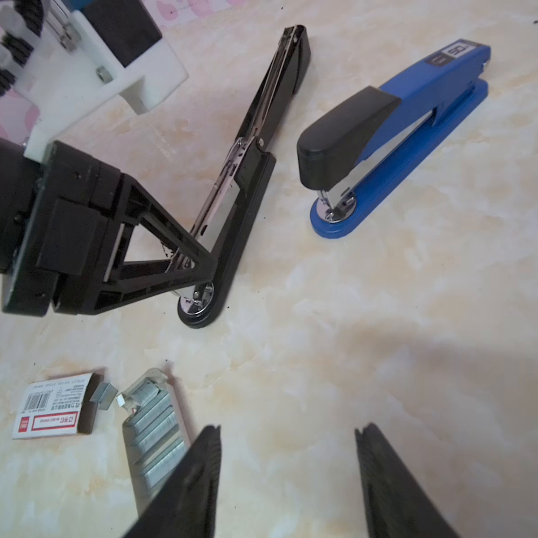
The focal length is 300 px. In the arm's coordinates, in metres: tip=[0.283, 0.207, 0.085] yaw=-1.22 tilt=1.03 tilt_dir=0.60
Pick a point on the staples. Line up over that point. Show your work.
Staples: pixel (153, 424)
Going straight down, the gripper lands at: (341, 444)
Offset right in the picture ≈ -0.120 m
Offset up in the picture ≈ 0.012 m
Picture right, in the arm's axes = (cos(yaw), sin(yaw)) = (cos(-1.22), sin(-1.22)) = (0.344, -0.939)
Picture up, in the arm's axes = (-sin(yaw), cos(yaw)) = (0.939, 0.344)
Move = offset right * picture right + offset up * picture up = -0.120 * (0.344, -0.939) + 0.012 * (0.939, 0.344) = (-0.030, 0.117) m
Goal = tip + move = (0.283, 0.207) + (-0.030, 0.117) = (0.253, 0.324) m
Distance to move = sqrt((-0.030)^2 + 0.117^2) = 0.121 m
Lined up to begin with (within 0.02 m)? 0.121 >= 0.02, so no
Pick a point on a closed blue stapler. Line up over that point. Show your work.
Closed blue stapler: pixel (395, 135)
Going straight down, the gripper lands at: (341, 444)
Offset right in the picture ≈ 0.058 m
Offset up in the picture ≈ 0.155 m
Picture right, in the arm's axes = (cos(yaw), sin(yaw)) = (cos(-1.22), sin(-1.22)) = (0.344, -0.939)
Picture up, in the arm's axes = (-sin(yaw), cos(yaw)) = (0.939, 0.344)
Move = offset right * picture right + offset up * picture up = 0.058 * (0.344, -0.939) + 0.155 * (0.939, 0.344) = (0.165, -0.001) m
Goal = tip + move = (0.283, 0.207) + (0.165, -0.001) = (0.448, 0.206) m
Distance to move = sqrt(0.165^2 + (-0.001)^2) = 0.165 m
Lined up to begin with (within 0.02 m)? 0.165 >= 0.02, so no
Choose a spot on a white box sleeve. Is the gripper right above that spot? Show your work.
White box sleeve: pixel (54, 413)
Going straight down, the gripper lands at: (341, 444)
Offset right in the picture ≈ -0.211 m
Offset up in the picture ≈ 0.022 m
Picture right, in the arm's axes = (cos(yaw), sin(yaw)) = (cos(-1.22), sin(-1.22)) = (0.344, -0.939)
Picture up, in the arm's axes = (-sin(yaw), cos(yaw)) = (0.939, 0.344)
Move = offset right * picture right + offset up * picture up = -0.211 * (0.344, -0.939) + 0.022 * (0.939, 0.344) = (-0.052, 0.206) m
Goal = tip + move = (0.283, 0.207) + (-0.052, 0.206) = (0.231, 0.413) m
Distance to move = sqrt((-0.052)^2 + 0.206^2) = 0.212 m
Lined up (within 0.02 m)? 0.212 >= 0.02, so no
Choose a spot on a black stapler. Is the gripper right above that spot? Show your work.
Black stapler: pixel (250, 177)
Going straight down, the gripper lands at: (341, 444)
Offset right in the picture ≈ -0.051 m
Offset up in the picture ≈ 0.177 m
Picture right, in the arm's axes = (cos(yaw), sin(yaw)) = (cos(-1.22), sin(-1.22)) = (0.344, -0.939)
Picture up, in the arm's axes = (-sin(yaw), cos(yaw)) = (0.939, 0.344)
Move = offset right * picture right + offset up * picture up = -0.051 * (0.344, -0.939) + 0.177 * (0.939, 0.344) = (0.149, 0.109) m
Goal = tip + move = (0.283, 0.207) + (0.149, 0.109) = (0.432, 0.316) m
Distance to move = sqrt(0.149^2 + 0.109^2) = 0.185 m
Lined up (within 0.02 m)? 0.185 >= 0.02, so no
